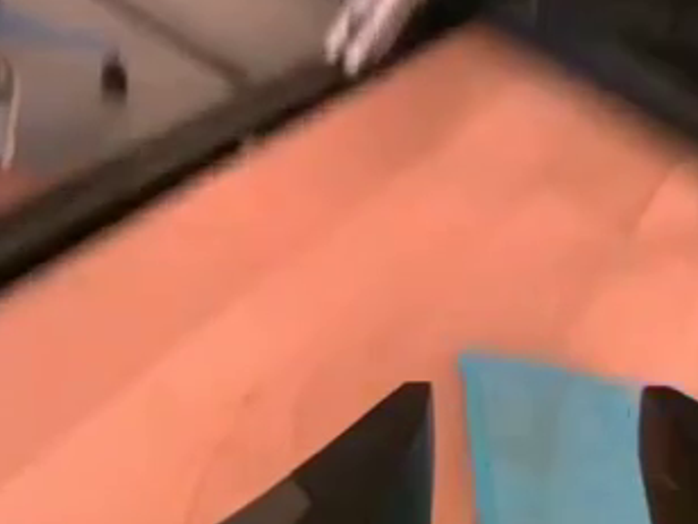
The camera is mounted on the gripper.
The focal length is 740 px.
Of the point at (x=377, y=280) and the point at (x=7, y=311), the one farther from the camera is the point at (x=377, y=280).
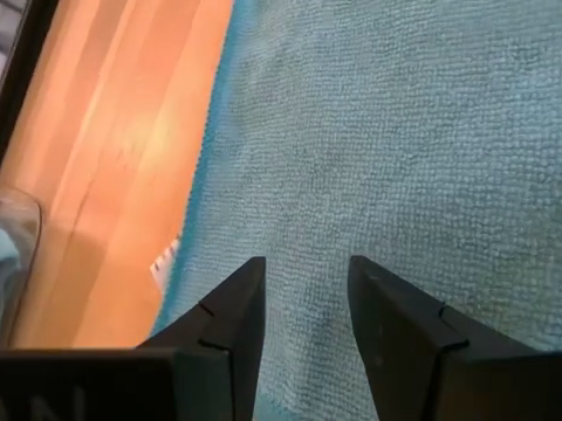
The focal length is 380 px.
Of the point at (x=206, y=339) and the point at (x=296, y=181), the one farther from the camera is the point at (x=296, y=181).
